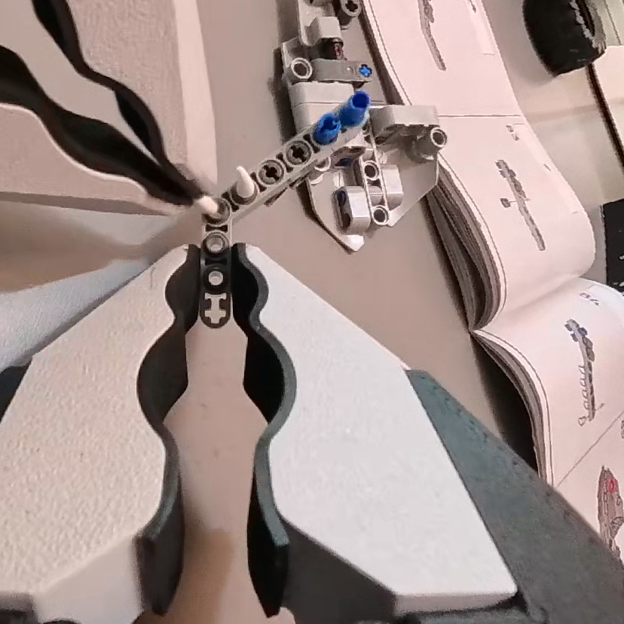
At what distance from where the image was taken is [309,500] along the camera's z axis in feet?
0.24

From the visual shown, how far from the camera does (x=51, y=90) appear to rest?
0.453 ft

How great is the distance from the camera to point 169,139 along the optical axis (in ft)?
0.32

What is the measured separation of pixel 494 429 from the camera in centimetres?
25.5

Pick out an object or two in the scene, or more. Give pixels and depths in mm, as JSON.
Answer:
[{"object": "light grey beam", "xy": [276, 174], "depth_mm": 149}, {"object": "short black beam", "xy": [215, 290], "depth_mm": 141}]

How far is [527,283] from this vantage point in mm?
273

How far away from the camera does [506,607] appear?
0.222 ft

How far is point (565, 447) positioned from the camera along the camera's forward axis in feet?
0.89
